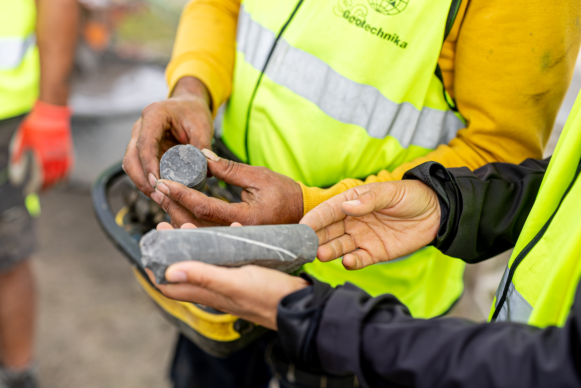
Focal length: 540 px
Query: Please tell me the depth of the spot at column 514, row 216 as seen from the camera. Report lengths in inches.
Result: 28 inches
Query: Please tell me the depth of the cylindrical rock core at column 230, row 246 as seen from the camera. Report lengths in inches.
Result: 25 inches
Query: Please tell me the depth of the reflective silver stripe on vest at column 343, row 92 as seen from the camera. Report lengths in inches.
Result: 29 inches
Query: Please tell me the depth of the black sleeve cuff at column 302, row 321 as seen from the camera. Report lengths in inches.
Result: 22 inches
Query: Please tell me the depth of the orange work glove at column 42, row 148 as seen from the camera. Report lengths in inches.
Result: 50 inches
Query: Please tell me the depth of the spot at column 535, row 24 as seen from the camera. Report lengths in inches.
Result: 26 inches
